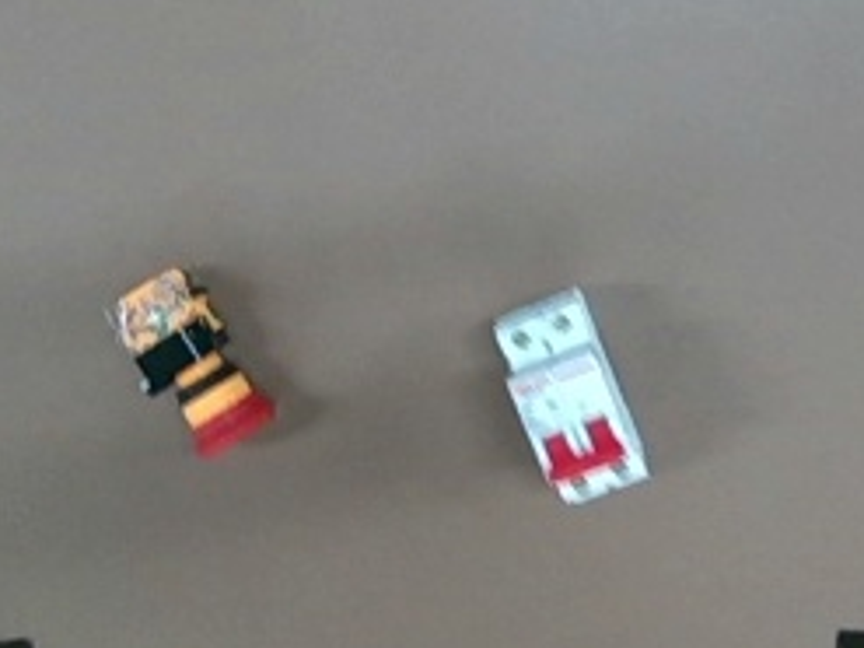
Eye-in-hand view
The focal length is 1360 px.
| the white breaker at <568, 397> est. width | 4 cm |
